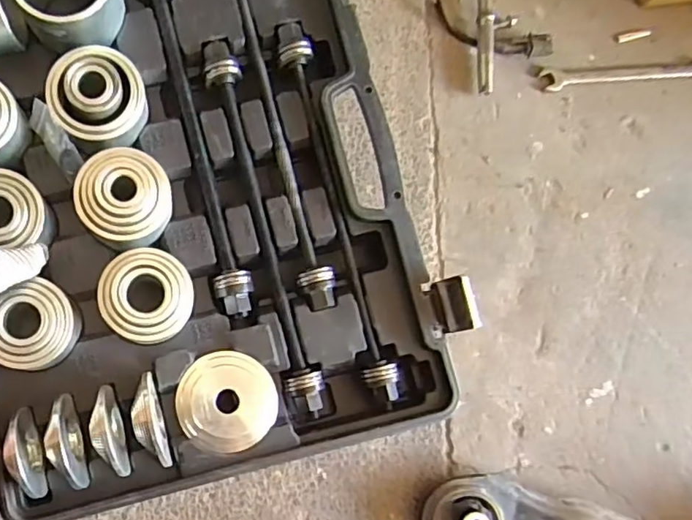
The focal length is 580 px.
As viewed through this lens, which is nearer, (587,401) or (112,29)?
(112,29)

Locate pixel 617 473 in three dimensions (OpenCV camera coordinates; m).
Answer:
(0.255, 0.210, 0.593)

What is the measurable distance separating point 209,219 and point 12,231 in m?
0.164

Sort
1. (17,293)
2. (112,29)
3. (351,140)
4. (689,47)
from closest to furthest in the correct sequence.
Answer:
(17,293) → (112,29) → (351,140) → (689,47)

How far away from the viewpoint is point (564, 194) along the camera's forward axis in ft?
2.118

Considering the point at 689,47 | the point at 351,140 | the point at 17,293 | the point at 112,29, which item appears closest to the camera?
the point at 17,293

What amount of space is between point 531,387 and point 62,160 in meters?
0.481

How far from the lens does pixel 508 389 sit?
58.3 centimetres

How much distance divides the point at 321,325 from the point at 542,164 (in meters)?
0.296

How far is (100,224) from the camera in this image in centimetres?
44.9

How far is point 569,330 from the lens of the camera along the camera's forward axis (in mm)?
613

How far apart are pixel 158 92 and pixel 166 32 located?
0.167ft

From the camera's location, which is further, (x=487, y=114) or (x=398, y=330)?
(x=487, y=114)

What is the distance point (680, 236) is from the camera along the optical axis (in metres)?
0.666

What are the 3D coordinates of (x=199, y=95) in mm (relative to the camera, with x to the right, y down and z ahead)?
(-137, -147, 529)

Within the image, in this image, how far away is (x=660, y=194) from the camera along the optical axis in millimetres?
667

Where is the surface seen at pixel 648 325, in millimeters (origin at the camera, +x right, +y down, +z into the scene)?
(291, 71, 633)

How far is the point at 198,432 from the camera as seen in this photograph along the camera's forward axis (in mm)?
459

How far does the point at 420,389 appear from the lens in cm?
53.5

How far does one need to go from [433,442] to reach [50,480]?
0.347 meters

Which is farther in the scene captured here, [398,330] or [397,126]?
[397,126]

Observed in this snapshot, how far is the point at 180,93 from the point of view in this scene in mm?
519

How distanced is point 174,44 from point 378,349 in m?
0.329
